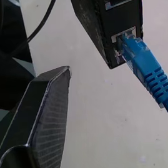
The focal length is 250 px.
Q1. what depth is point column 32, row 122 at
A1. 2.7 in

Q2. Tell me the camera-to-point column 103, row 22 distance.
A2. 4.0 in

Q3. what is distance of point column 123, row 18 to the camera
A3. 4.1 in

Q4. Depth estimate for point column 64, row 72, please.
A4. 4.2 in

